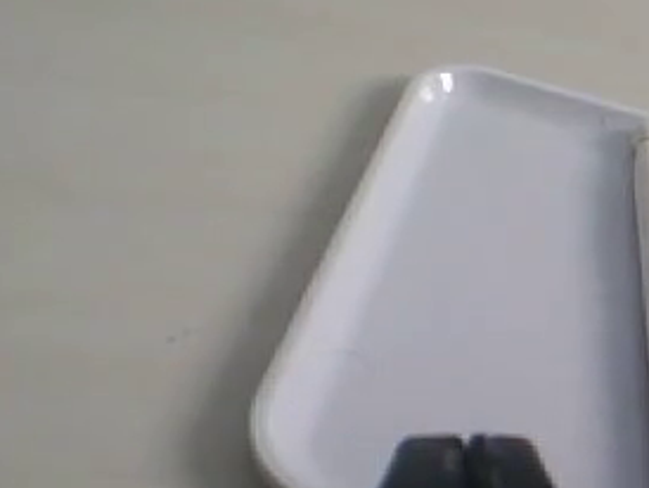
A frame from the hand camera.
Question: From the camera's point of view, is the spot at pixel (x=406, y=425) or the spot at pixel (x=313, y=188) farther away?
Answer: the spot at pixel (x=313, y=188)

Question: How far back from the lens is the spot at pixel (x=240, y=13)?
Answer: 0.545 metres

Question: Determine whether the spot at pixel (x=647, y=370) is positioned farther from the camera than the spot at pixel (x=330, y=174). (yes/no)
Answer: no

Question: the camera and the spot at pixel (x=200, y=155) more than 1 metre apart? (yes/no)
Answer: no

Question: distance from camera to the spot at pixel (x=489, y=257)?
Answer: 0.424 metres

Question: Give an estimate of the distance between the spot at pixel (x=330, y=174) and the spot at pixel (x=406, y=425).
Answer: 0.130 metres

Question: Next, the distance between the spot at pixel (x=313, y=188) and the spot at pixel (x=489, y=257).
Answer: 0.073 metres

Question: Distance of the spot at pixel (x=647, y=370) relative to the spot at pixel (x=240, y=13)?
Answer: 0.262 metres

